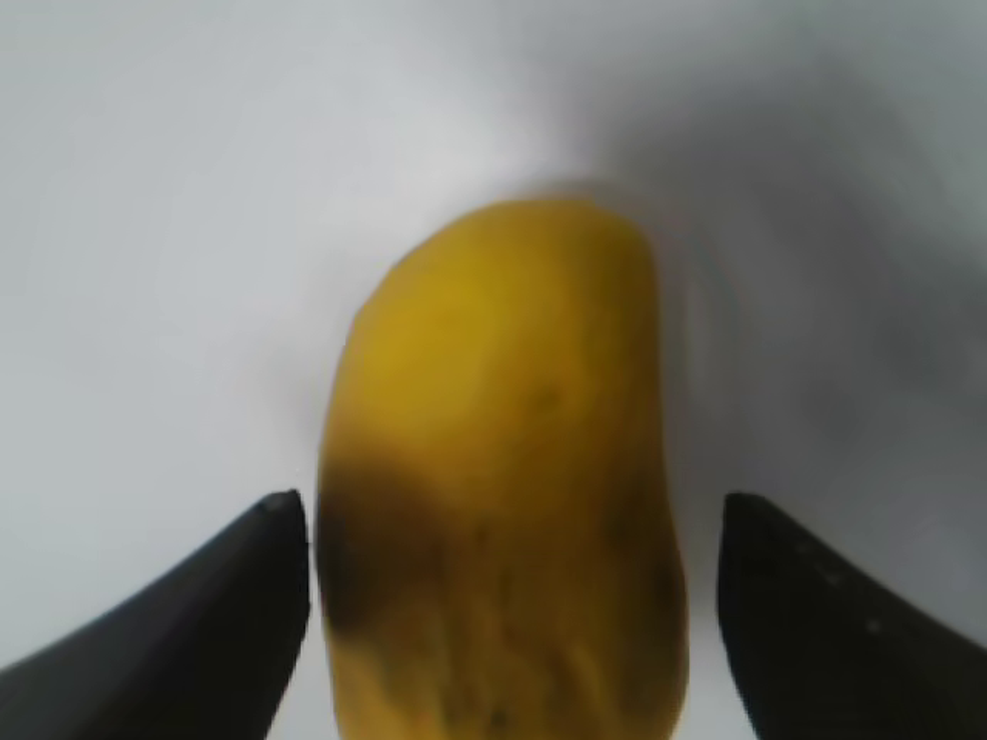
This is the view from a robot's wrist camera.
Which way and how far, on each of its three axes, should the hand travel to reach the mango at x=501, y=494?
0.1 centimeters left / 1.7 centimeters up / 0.6 centimeters back
